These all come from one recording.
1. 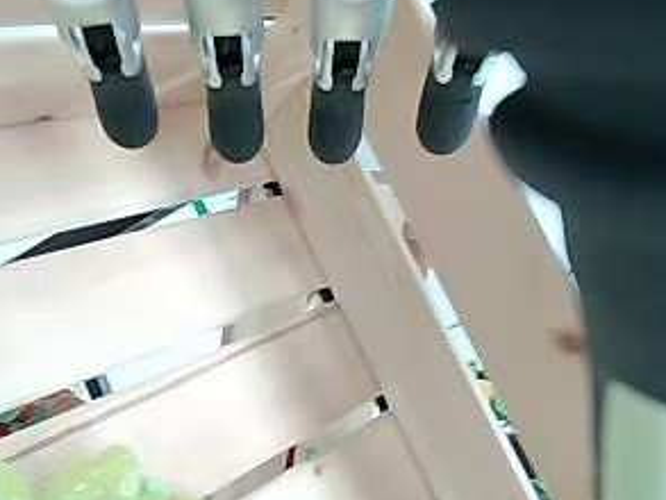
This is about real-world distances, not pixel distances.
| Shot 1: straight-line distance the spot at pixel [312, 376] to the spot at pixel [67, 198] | 13 centimeters |
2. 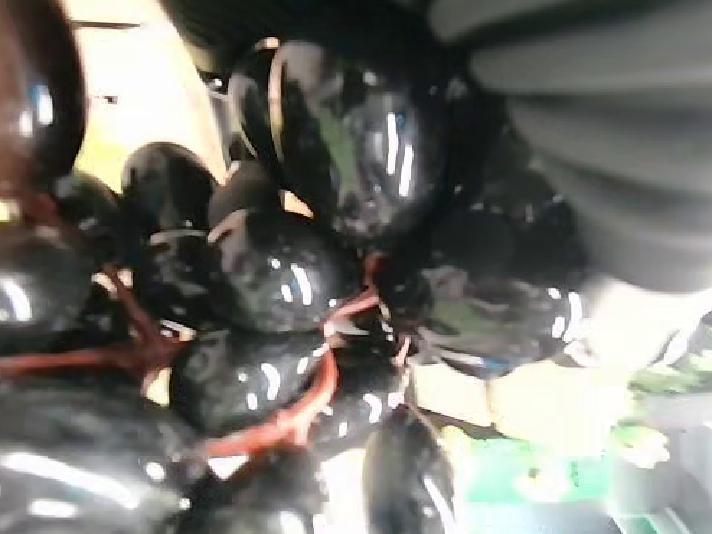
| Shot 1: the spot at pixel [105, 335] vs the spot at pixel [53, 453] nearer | The spot at pixel [53, 453] |
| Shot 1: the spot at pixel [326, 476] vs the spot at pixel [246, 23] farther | The spot at pixel [326, 476] |
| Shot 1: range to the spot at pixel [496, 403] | 30 centimeters |
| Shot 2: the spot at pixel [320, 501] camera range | 7 centimeters |
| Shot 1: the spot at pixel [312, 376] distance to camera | 32 centimeters |
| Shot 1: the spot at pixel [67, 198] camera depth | 29 centimeters |
